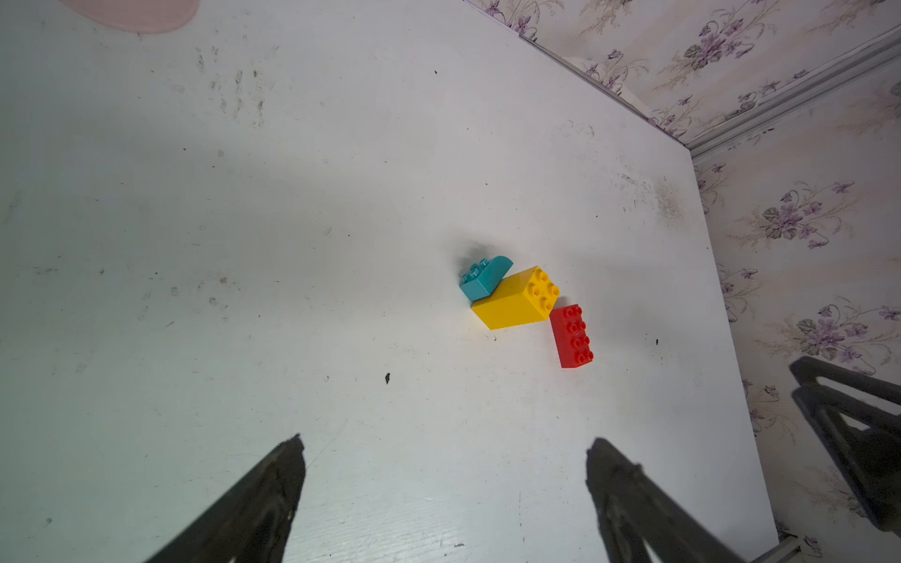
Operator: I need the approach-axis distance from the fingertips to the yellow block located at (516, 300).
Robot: 6.6in more.
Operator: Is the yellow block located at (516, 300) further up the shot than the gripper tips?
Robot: Yes.
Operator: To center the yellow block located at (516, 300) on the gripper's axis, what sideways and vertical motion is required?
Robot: Move 2.4in right and 1.9in down.
